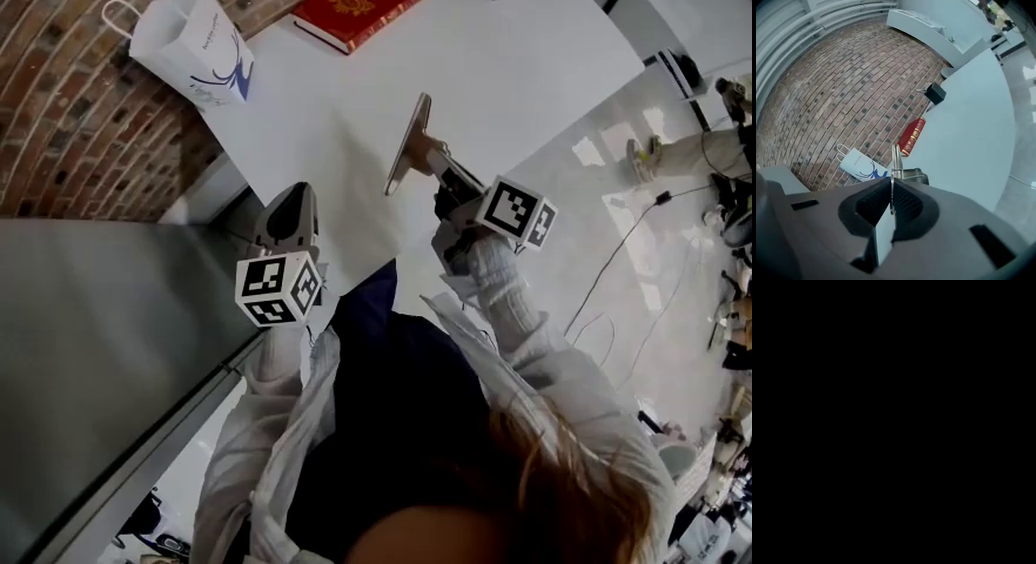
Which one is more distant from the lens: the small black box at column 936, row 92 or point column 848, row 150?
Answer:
point column 848, row 150
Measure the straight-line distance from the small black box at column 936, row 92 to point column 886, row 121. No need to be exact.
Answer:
40 centimetres
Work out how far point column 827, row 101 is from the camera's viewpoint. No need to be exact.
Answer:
50 centimetres
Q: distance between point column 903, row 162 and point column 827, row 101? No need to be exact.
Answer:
73 centimetres
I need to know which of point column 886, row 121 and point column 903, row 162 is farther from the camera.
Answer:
point column 886, row 121
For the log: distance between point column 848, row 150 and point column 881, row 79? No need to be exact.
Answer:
64 centimetres
